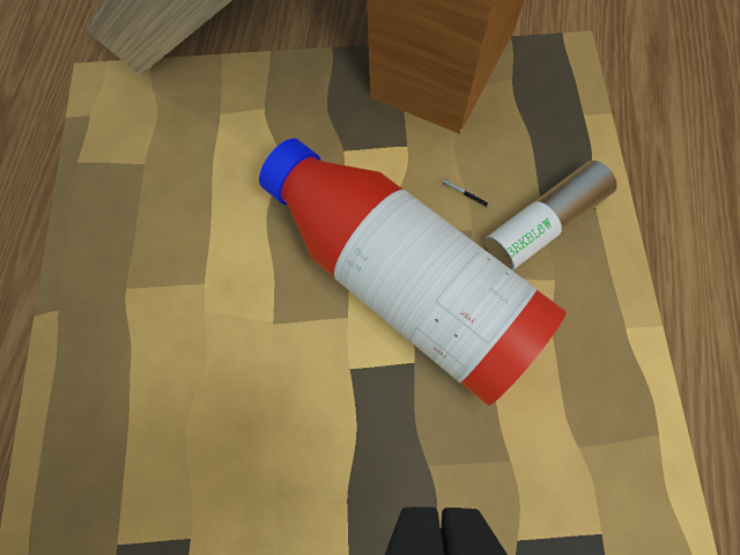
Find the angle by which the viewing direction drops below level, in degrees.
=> 72 deg.
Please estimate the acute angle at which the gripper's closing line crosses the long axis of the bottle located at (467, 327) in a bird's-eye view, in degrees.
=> 40 deg.
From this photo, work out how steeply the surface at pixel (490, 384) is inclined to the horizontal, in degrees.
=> 58 deg.
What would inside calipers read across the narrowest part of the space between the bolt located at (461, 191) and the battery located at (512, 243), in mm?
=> 16 mm.
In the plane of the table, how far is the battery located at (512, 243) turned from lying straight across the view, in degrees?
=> 37 deg.
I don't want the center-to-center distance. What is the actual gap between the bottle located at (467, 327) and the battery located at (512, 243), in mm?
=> 11 mm.
